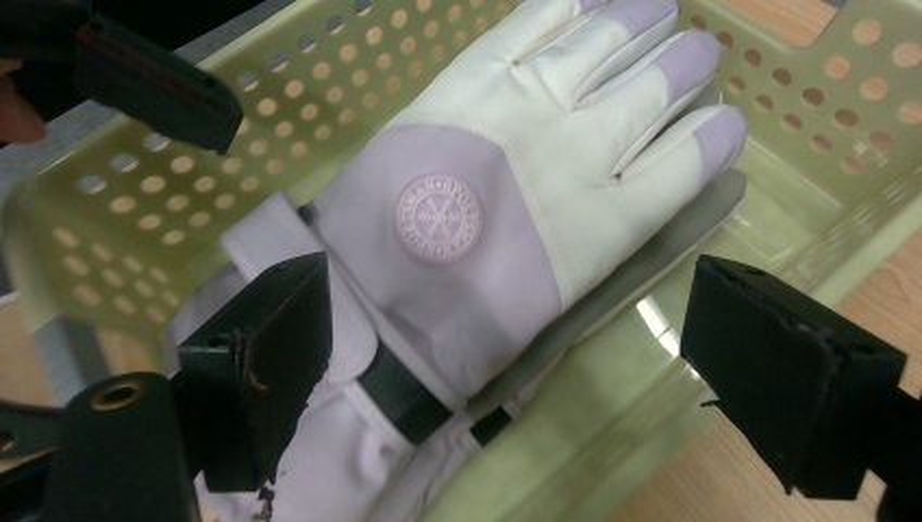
**Question:** Depth estimate for the glove @ <514, 185>, please. [meters] Leave out the unit.
**Answer:** 0.161

**Question:** Does a 0.05 m opening suffice to grasp the round embossed badge across its width? (Y/N)
**Answer:** Y

**Question:** Which object, the basket or the round embossed badge, has more distance to the camera?
**Answer:** basket

